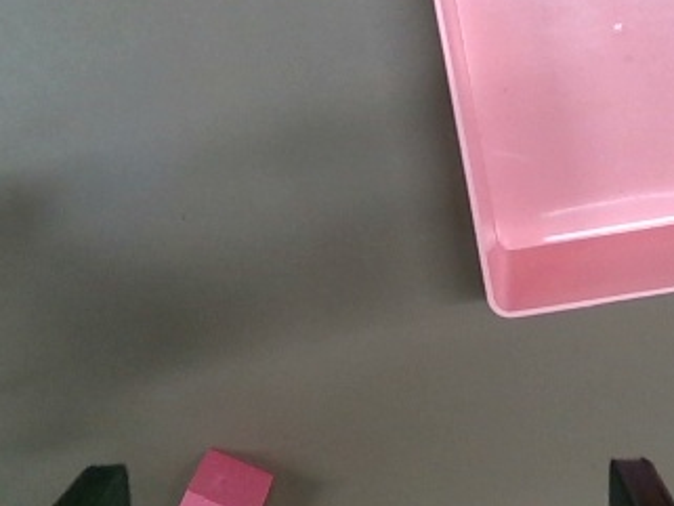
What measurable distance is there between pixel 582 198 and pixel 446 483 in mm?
269

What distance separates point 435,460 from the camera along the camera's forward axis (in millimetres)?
686

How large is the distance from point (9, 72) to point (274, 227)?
230mm

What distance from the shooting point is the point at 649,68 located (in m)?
0.552

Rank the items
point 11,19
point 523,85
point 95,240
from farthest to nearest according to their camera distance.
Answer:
point 95,240 > point 11,19 > point 523,85

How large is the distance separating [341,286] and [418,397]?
11.3 cm

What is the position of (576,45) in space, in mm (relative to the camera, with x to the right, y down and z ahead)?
(170, -148, 555)

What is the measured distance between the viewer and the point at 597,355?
0.633 m

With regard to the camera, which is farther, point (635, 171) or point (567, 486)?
point (567, 486)

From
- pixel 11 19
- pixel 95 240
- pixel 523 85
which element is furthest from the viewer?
pixel 95 240

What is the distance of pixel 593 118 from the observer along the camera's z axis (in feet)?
1.874

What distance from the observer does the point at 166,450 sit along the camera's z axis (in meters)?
0.721

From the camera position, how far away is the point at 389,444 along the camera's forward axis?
687mm

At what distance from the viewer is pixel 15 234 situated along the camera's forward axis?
2.209 feet

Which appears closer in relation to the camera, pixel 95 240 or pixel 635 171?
pixel 635 171

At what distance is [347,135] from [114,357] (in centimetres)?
27.2

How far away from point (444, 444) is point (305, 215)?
0.223 meters

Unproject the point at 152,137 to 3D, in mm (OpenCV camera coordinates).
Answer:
(-139, -89, 628)

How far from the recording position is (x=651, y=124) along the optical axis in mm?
566

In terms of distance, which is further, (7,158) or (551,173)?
(7,158)

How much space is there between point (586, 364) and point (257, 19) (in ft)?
1.202

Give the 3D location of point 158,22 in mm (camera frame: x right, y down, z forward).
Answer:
(-130, -170, 598)

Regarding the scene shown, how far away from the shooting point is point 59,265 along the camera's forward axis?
2.221ft
